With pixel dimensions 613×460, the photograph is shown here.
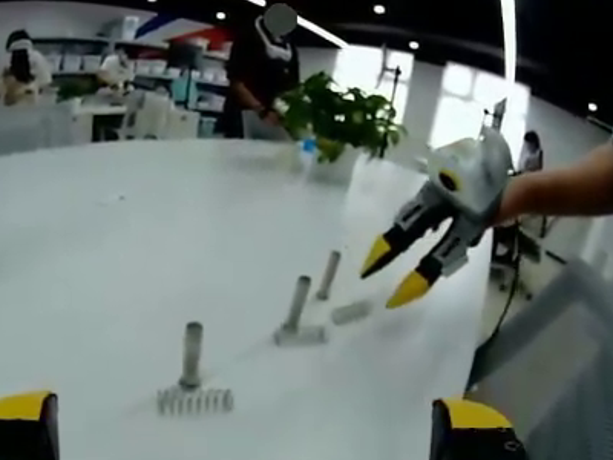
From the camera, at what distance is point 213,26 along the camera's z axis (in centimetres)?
475.2

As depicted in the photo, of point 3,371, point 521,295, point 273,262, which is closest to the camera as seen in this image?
point 3,371

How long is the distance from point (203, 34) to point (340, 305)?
19.151 feet

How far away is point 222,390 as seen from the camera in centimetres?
21.4

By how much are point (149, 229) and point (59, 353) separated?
0.866 feet

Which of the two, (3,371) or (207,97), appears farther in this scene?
(207,97)

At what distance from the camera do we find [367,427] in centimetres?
21.2

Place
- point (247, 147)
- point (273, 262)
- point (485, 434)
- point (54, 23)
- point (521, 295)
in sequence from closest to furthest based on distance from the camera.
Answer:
point (485, 434)
point (273, 262)
point (247, 147)
point (521, 295)
point (54, 23)

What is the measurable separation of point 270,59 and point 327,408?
1.67 m

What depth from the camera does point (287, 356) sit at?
0.880ft

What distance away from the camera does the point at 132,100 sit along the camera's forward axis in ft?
8.11

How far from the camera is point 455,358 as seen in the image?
316 millimetres

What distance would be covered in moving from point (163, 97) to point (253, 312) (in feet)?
9.89

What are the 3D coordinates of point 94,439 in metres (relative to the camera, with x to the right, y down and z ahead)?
(-0.127, 0.131, 0.139)

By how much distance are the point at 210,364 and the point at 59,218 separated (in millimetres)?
362

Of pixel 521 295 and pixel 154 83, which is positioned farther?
pixel 154 83

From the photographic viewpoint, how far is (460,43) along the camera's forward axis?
371.1cm

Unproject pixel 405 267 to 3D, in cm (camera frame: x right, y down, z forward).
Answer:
(16.3, 5.9, 51.3)

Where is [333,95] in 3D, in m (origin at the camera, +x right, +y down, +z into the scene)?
(0.090, -0.399, 0.914)

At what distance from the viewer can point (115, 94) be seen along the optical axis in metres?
2.98

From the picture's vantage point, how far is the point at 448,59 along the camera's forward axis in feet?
13.74

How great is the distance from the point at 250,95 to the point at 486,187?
151.7cm

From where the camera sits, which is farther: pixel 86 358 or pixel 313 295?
pixel 313 295
